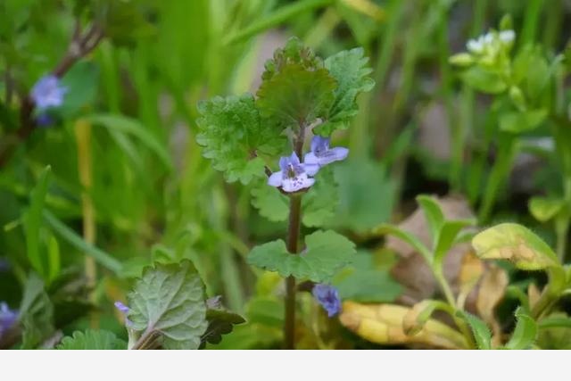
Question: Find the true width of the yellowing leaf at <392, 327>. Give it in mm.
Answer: I'd put it at 12 mm.

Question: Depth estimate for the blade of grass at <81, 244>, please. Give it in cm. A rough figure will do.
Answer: The depth is 45 cm.

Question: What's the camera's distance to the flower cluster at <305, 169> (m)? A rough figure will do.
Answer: Approximately 0.35 m.

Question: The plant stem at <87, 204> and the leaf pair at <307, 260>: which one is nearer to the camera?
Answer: Pretty sure it's the leaf pair.

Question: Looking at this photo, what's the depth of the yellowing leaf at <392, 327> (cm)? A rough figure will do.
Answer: I'd say 40 cm.

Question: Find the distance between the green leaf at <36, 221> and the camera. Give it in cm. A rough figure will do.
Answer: The camera is 41 cm from the green leaf at <36, 221>.

